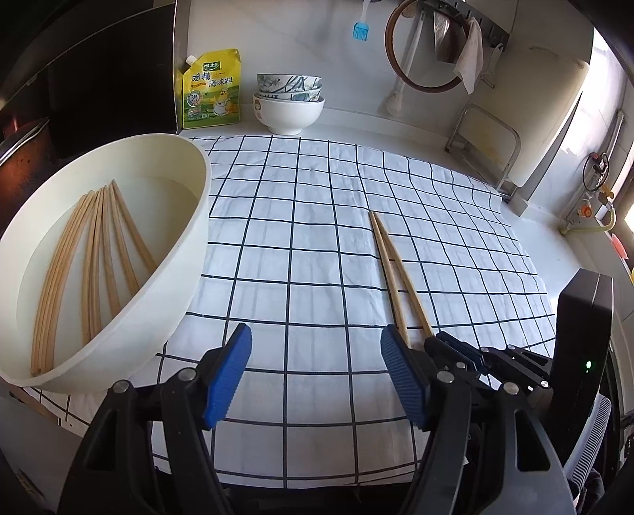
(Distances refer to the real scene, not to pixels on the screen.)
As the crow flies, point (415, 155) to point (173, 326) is 535 mm.
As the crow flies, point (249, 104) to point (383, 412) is 559 mm.
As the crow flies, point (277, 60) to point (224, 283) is 463 mm.
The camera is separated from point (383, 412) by 148 mm.
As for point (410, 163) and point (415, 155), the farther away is point (415, 155).
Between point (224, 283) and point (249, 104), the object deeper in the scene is point (249, 104).
